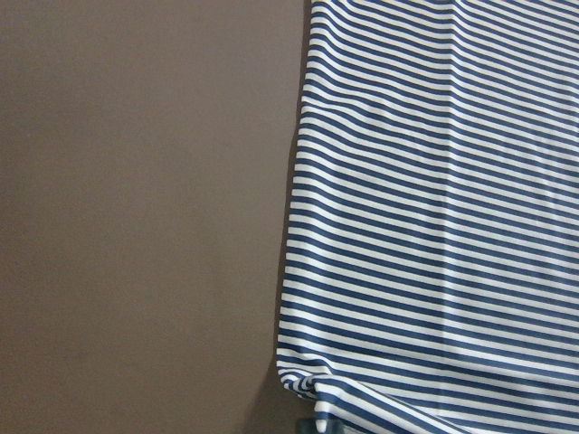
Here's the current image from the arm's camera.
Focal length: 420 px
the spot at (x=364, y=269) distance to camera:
0.209 metres
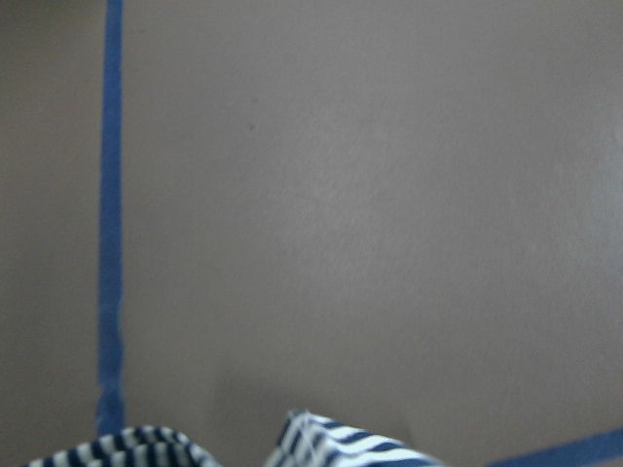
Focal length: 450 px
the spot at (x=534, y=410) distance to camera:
0.191 metres
